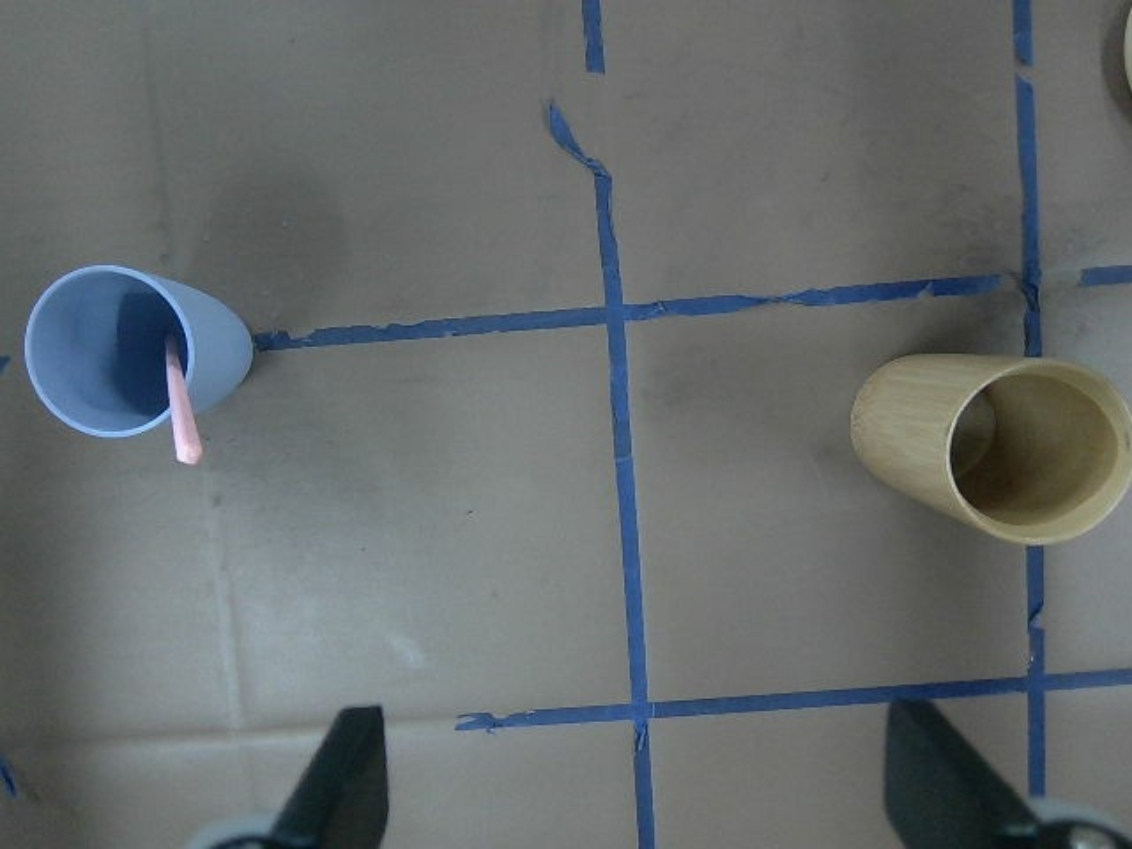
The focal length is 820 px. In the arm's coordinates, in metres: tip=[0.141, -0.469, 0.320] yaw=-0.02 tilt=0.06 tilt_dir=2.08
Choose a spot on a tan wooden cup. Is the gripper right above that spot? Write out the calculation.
Tan wooden cup: pixel (1009, 443)
Going straight down, the gripper lands at: (608, 498)
Offset right in the picture ≈ 0.221 m
Offset up in the picture ≈ 0.031 m
Picture right, in the arm's axes = (cos(yaw), sin(yaw)) = (cos(-0.02), sin(-0.02)) = (1.000, -0.020)
Picture up, in the arm's axes = (-sin(yaw), cos(yaw)) = (0.020, 1.000)
Move = offset right · picture right + offset up · picture up = 0.221 · (1.000, -0.020) + 0.031 · (0.020, 1.000) = (0.222, 0.027) m
New position = tip + move = (0.141, -0.469) + (0.222, 0.027) = (0.363, -0.442) m
Distance to move = √(0.222² + 0.027²) = 0.224 m
Lined up (within 0.02 m)? 0.224 ≥ 0.02, so no
